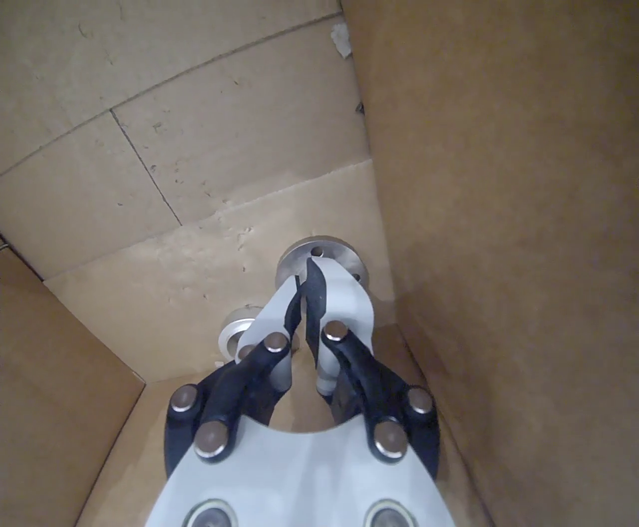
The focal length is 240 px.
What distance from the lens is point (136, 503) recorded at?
0.128 meters

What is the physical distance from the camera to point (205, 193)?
4.95 inches

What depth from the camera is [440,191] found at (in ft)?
0.209

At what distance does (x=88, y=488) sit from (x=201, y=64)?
0.809ft

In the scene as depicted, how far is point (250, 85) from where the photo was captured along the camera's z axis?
101 mm

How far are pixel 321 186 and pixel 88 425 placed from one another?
0.214 m

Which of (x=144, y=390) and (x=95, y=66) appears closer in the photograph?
(x=95, y=66)

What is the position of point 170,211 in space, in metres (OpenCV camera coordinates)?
(-0.077, -0.029, 0.130)

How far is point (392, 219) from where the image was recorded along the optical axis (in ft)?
0.377

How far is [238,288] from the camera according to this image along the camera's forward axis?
15.7 cm

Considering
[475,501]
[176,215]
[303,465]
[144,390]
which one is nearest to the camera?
[303,465]

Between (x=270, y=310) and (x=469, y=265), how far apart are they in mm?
74

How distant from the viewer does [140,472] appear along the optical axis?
143 millimetres

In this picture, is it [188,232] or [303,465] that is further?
[188,232]

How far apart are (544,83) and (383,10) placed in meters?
0.058

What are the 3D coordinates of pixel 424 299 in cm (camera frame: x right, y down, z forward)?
(4.8, 1.5, 10.2)

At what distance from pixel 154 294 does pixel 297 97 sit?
5.75 inches

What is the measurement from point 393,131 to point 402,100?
14mm

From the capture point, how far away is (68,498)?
12.2 centimetres

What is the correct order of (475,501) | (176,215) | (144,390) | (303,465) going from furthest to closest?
(144,390), (176,215), (475,501), (303,465)

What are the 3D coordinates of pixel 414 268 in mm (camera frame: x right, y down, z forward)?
(45, 2, 105)

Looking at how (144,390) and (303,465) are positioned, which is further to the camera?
(144,390)

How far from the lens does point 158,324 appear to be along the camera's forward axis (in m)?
0.171
